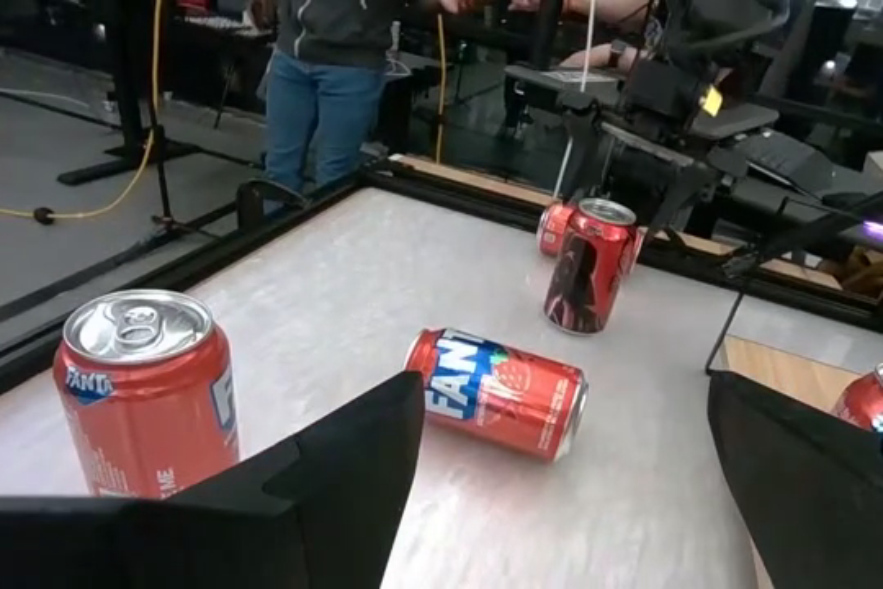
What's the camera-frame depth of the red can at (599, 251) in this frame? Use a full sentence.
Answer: Relative to the camera, the red can at (599, 251) sits at a depth of 46.9 cm.
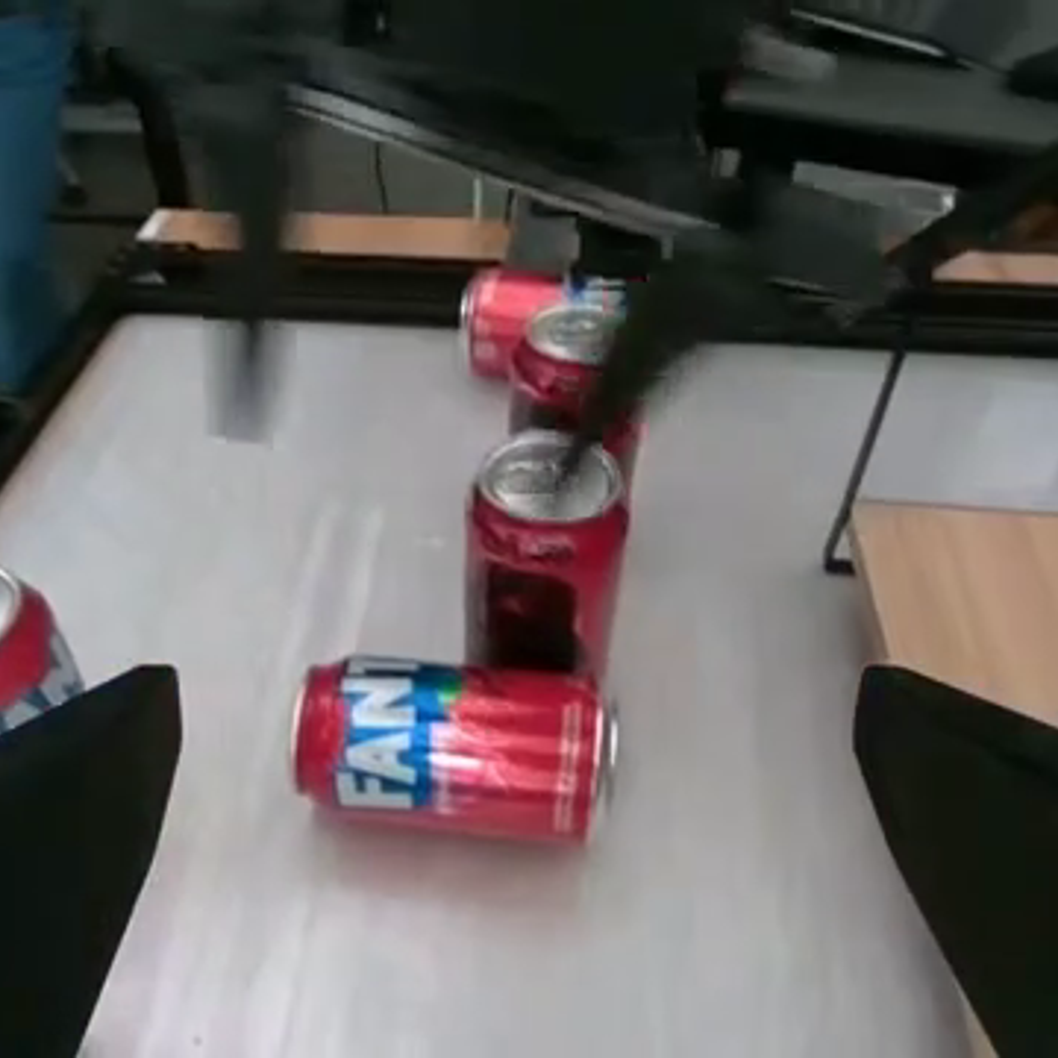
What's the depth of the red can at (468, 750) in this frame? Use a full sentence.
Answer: Relative to the camera, the red can at (468, 750) sits at a depth of 35.1 cm.
